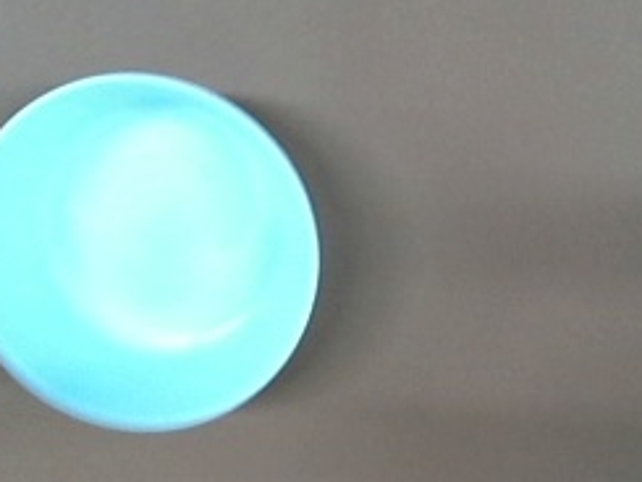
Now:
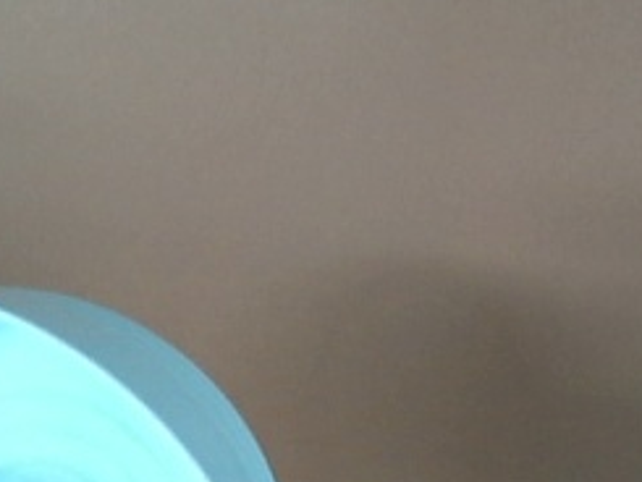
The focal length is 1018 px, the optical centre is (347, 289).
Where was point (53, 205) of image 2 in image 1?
out of view
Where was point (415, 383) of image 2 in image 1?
[350, 261]
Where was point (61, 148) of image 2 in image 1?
out of view
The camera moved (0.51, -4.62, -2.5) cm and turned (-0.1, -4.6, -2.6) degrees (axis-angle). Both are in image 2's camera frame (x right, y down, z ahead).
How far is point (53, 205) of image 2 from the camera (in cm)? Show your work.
Match in image 1: out of view, so can't triangulate
Estimated depth ≈ 39.2 cm
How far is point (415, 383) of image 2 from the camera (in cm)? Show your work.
Match in image 1: (350, 261)
Lens distortion: small
Corrected for the turn = (350, 261) rotated by (0.1, 4.6, 2.6) degrees = (433, 261)
Parallax in y = 261 - 383 = -122 px
Pixels from centre = 261 - 289 = -28 px
Depth = (focal length × move down - pixels from centre × move ahead) / parallax = (1018 × (-4.62) - (-28) × (-2.5)) / (-122) = (-4703.16 - 70) / (-122) = -4773.16 / (-122) = 39.1 cm
